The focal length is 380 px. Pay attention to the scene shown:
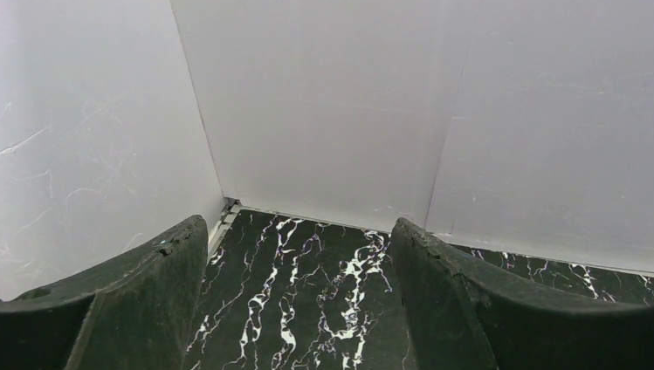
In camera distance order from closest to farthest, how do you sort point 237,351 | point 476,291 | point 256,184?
1. point 476,291
2. point 237,351
3. point 256,184

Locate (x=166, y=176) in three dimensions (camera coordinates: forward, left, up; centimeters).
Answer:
(57.7, 25.2, 1.3)

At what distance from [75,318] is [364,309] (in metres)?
0.535

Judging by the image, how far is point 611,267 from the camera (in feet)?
2.005

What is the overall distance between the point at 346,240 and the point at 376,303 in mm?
132

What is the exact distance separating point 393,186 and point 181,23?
0.415 metres

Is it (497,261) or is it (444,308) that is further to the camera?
(497,261)

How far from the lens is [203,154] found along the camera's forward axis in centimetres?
67.4

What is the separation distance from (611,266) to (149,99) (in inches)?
29.28

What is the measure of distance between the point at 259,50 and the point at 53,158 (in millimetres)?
302

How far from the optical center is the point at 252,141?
0.653m

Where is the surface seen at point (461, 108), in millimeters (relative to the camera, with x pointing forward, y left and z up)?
(524, -183, 104)

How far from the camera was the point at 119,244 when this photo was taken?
0.498 meters

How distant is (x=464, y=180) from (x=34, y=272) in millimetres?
573

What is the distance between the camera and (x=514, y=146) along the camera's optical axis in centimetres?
54.1

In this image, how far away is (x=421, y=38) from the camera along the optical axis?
0.480 metres

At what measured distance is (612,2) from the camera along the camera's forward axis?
0.415 metres

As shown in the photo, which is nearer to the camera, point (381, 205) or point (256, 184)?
point (381, 205)

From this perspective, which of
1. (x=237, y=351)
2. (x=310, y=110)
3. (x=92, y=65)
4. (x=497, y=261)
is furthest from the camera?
(x=497, y=261)

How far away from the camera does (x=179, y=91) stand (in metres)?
0.576

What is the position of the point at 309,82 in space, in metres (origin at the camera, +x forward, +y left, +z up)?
(0.555, 0.026, 0.151)

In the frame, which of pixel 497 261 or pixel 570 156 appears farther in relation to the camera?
pixel 497 261

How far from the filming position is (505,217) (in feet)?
2.029
